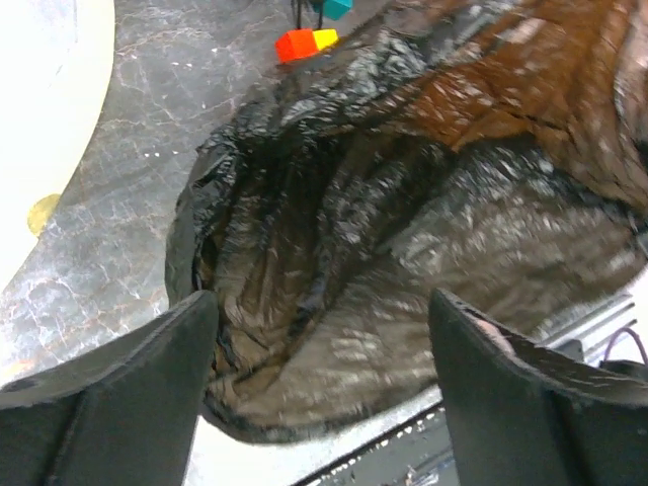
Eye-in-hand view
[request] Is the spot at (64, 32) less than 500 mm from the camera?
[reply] Yep.
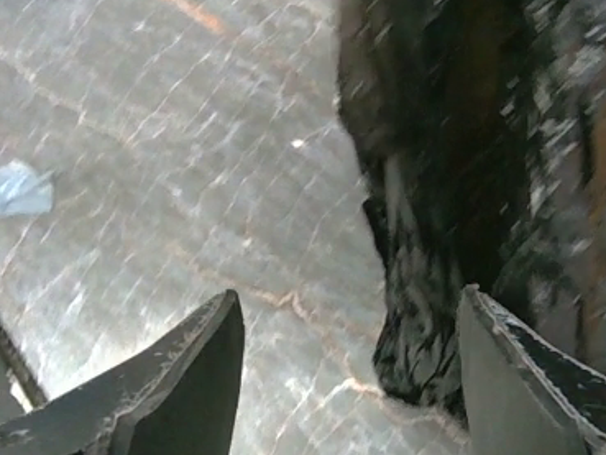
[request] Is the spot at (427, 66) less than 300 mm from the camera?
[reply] Yep.
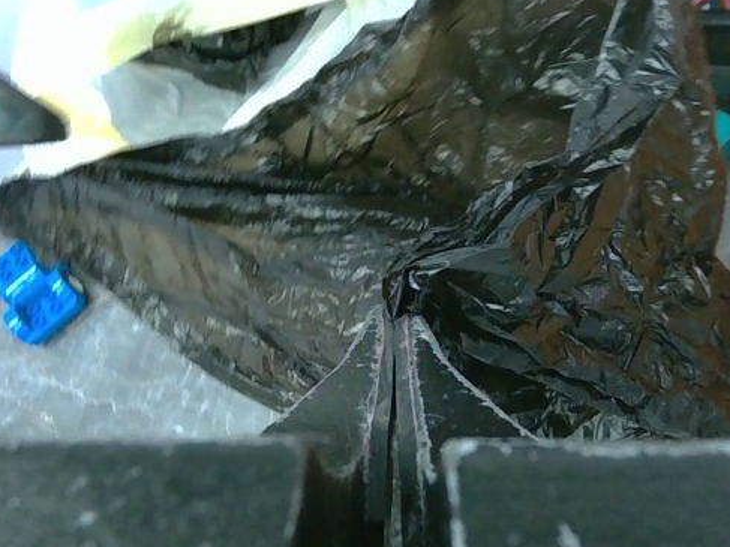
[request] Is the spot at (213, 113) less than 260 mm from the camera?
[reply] Nope.
